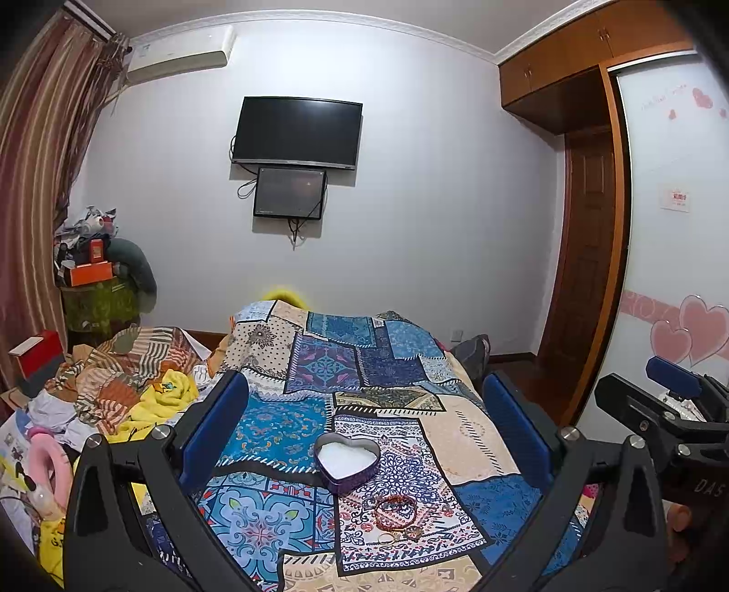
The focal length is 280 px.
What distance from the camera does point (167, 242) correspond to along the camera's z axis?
1443 millimetres

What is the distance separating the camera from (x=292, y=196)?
147.8 centimetres

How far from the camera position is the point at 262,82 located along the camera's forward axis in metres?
1.317

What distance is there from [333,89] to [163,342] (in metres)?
1.695

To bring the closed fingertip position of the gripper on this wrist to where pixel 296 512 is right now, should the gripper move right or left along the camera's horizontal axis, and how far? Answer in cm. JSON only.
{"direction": "left", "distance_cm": 8.6}

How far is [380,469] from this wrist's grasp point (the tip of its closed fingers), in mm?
341

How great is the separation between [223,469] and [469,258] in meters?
1.859

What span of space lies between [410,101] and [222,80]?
1.271m

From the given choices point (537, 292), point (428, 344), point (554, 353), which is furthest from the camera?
point (537, 292)

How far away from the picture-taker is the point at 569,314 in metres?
1.741

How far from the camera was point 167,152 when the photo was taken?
1.304 meters

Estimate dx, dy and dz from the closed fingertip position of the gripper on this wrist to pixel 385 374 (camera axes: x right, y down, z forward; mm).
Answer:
(62, 211, 698)

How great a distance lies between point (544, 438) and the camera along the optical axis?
2.54 inches

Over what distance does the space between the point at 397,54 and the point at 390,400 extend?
2.070m

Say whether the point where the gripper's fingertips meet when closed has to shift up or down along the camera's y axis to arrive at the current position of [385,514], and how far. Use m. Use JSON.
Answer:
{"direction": "down", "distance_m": 0.252}

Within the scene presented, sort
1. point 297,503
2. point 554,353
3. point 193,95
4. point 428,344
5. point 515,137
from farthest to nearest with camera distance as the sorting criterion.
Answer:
1. point 554,353
2. point 515,137
3. point 193,95
4. point 428,344
5. point 297,503

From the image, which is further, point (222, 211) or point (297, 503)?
point (222, 211)

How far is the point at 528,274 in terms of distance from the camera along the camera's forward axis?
6.487 ft

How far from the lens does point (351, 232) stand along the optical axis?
65.46 inches

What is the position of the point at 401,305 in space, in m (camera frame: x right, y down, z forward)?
(0.235, 0.078, 1.835)

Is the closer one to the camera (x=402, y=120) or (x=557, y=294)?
(x=402, y=120)

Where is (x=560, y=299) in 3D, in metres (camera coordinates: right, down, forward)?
(1.572, 0.048, 1.867)

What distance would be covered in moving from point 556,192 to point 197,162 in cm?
272.1

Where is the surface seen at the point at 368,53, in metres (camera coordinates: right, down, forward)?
(0.020, -1.626, 1.374)

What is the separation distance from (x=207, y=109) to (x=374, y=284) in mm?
1619

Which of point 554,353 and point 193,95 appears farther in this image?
point 554,353

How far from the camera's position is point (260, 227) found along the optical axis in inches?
61.12
